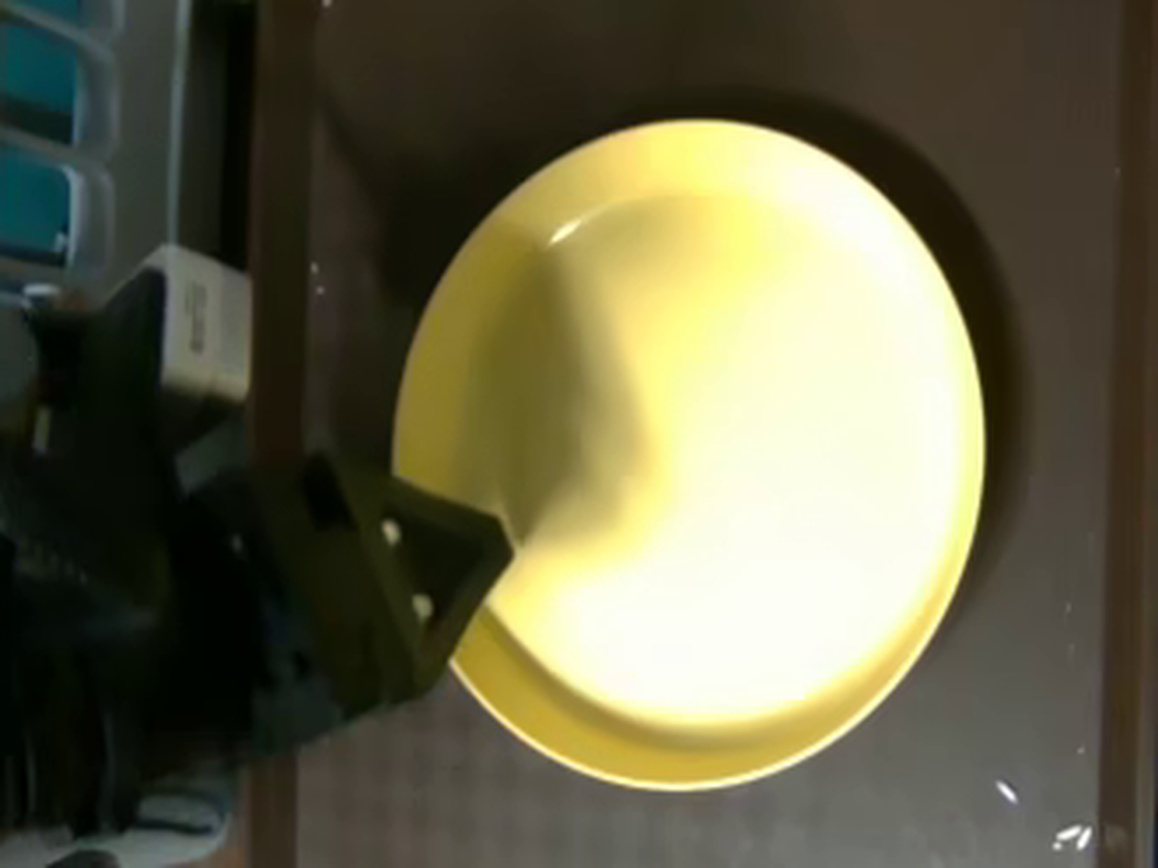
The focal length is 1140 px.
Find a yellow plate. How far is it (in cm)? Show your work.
Position in the image: (687, 393)
Edge pixels: (602, 142), (790, 762)
Apparent size = √((790 − 602)² + (762 − 142)²) = 648 px
Actual size ≈ 19.1 cm
Distance from the camera = focal length × actual size / apparent size = 1140 × 19.1 / 648 = 33.6 cm
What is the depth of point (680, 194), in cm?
33.5
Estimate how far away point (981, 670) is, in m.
0.296
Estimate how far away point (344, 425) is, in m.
0.398
